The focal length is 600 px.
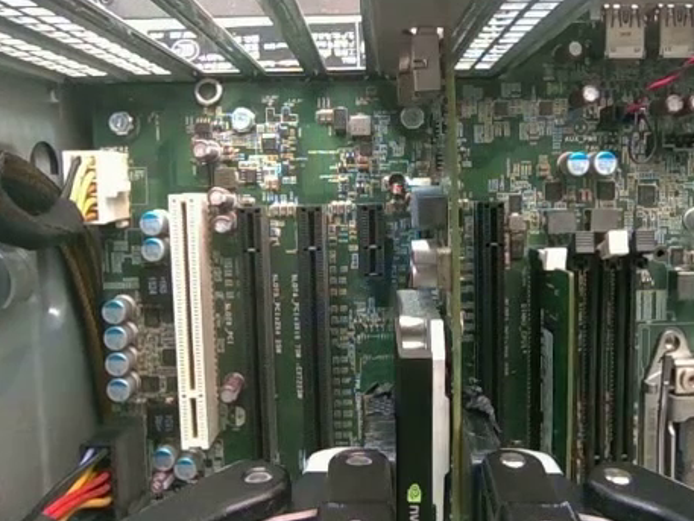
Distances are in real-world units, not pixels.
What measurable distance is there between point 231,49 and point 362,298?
0.094m

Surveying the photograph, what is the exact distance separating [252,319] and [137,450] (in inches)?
2.30

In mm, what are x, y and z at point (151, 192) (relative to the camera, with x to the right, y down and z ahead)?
(-67, -24, 212)

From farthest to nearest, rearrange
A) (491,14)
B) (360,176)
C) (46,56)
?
(360,176) > (46,56) > (491,14)

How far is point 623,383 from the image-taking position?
8.22 inches

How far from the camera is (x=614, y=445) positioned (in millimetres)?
213

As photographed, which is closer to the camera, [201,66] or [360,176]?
[201,66]

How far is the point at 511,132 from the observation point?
0.667 ft

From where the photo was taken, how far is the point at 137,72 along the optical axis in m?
0.189

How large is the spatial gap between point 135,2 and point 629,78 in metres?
0.160

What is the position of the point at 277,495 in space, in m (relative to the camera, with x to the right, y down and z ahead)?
(-0.011, 0.036, 0.094)

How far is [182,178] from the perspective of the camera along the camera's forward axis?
0.692ft

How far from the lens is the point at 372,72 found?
200mm

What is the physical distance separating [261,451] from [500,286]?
0.104 metres

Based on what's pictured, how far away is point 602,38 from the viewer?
188 millimetres

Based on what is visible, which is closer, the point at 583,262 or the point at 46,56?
the point at 46,56

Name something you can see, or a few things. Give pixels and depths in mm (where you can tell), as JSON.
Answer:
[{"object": "gpu", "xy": [425, 366]}, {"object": "green motherboard", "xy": [307, 161], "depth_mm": 208}]

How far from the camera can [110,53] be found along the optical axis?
0.163m
